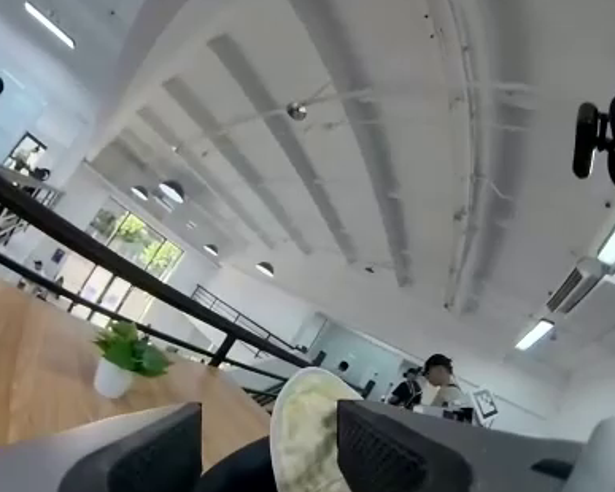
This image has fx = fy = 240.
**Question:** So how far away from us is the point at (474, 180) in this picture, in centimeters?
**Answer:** Close to 234.0 centimeters.

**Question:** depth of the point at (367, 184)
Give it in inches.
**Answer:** Close to 150.7 inches.

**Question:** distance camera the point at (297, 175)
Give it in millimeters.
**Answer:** Depth: 4312 millimeters.

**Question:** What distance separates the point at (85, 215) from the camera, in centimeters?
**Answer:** Roughly 497.3 centimeters from the viewpoint.

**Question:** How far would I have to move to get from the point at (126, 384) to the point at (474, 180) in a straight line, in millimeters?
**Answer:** My estimate is 3096 millimeters.

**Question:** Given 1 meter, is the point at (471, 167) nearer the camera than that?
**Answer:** No.

